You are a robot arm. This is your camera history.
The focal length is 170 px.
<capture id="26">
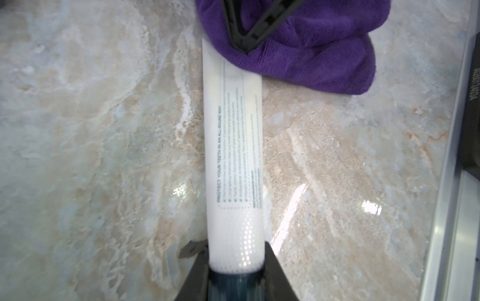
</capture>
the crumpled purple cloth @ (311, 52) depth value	5.1 inches
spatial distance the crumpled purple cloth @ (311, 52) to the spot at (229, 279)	5.8 inches
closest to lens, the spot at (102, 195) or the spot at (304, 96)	The spot at (102, 195)
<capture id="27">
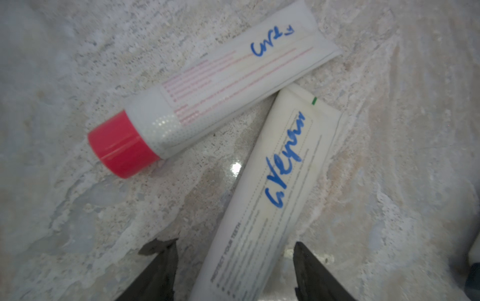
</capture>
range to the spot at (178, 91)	3.5 inches
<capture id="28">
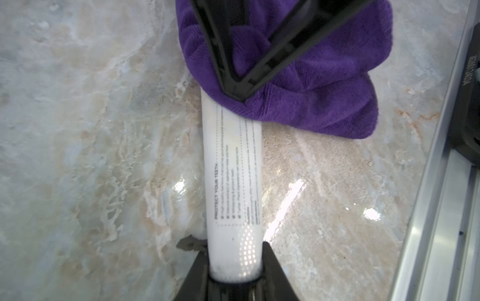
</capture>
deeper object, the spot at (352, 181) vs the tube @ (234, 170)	The spot at (352, 181)
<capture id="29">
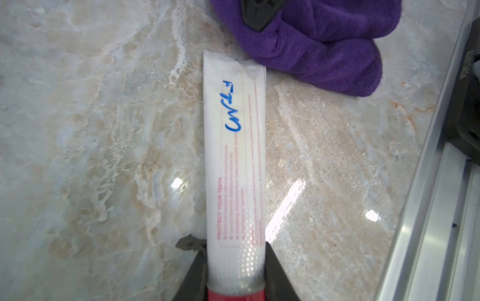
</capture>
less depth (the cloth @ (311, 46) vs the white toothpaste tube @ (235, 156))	The white toothpaste tube
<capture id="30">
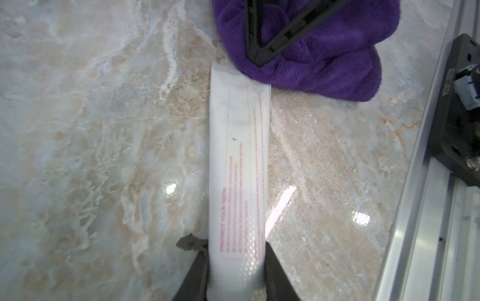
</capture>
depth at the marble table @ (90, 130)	4.0 inches
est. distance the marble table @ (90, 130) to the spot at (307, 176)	5.8 inches
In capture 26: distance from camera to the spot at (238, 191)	3.4 inches
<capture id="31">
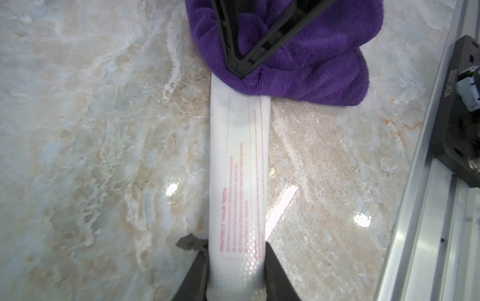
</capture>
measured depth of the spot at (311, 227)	4.6 inches
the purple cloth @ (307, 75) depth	5.3 inches
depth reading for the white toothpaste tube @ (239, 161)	4.0 inches
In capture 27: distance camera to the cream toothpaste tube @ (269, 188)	3.8 inches
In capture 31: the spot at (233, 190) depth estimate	3.7 inches
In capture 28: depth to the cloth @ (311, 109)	4.4 inches
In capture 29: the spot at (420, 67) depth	6.9 inches
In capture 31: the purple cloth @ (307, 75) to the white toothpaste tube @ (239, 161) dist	3.5 inches
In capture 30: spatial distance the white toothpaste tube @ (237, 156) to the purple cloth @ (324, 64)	4.2 inches
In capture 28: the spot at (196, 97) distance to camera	4.8 inches
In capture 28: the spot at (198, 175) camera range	4.3 inches
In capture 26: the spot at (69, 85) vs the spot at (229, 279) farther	The spot at (69, 85)
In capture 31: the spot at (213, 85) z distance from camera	4.9 inches
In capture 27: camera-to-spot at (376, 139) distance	4.7 inches
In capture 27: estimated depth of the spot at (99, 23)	4.1 inches
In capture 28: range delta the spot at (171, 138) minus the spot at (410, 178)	-1.1 inches
